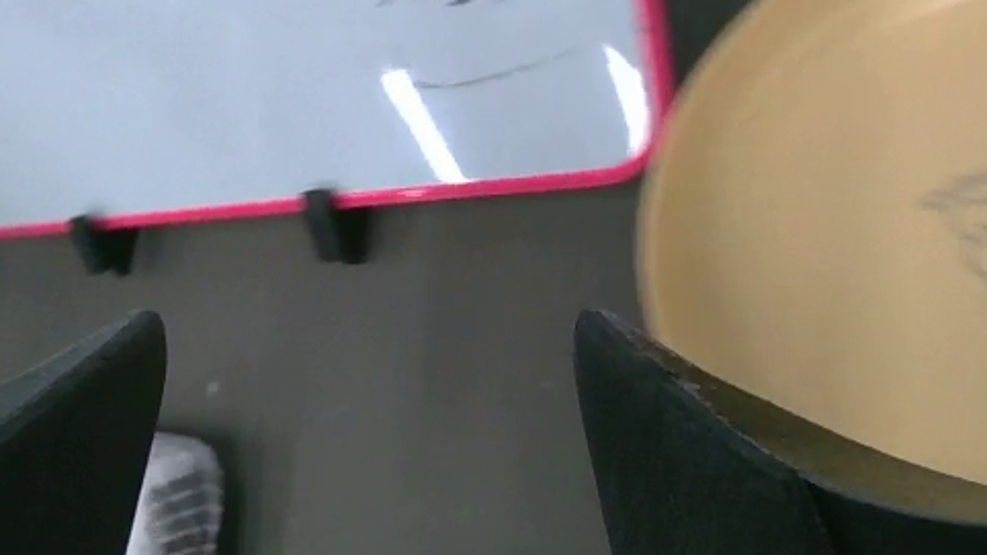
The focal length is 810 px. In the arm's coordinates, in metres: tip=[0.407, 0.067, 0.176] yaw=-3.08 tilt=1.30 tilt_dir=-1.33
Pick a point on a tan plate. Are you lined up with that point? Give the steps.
Tan plate: at (842, 220)
Where the gripper would land if it went straight down: (617, 421)
Gap right in the picture ≈ 0.078 m
Gap up in the picture ≈ 0.049 m
Picture right, in the arm's axes = (cos(yaw), sin(yaw)) = (cos(-3.08), sin(-3.08)) = (-0.998, -0.062)
Picture up, in the arm's axes = (-sin(yaw), cos(yaw)) = (0.062, -0.998)
Move = gap right × picture right + gap up × picture up = 0.078 × (-0.998, -0.062) + 0.049 × (0.062, -0.998) = (-0.075, -0.054) m
Target = tip + move = (0.407, 0.067) + (-0.075, -0.054) = (0.332, 0.013) m
Length of the move = √((-0.075)² + (-0.054)²) = 0.092 m
Lined up (within 0.02 m)? 0.092 ≥ 0.02, so no
